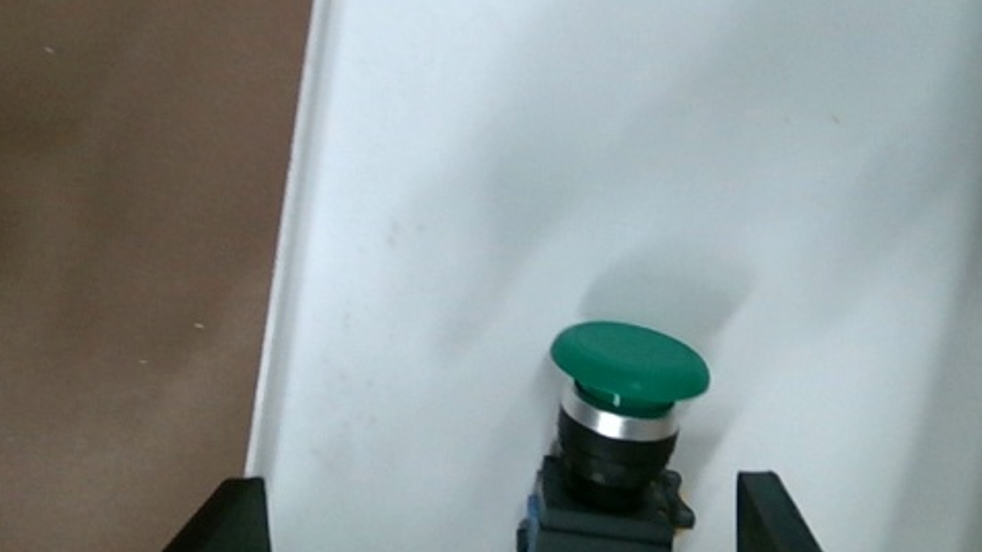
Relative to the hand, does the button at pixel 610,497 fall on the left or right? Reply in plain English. I'd say right.
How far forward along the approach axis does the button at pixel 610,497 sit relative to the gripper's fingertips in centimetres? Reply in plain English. 2.1 cm from the fingertips.
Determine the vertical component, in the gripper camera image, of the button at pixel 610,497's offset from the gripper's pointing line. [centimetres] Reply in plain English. You need 1.3 cm down.
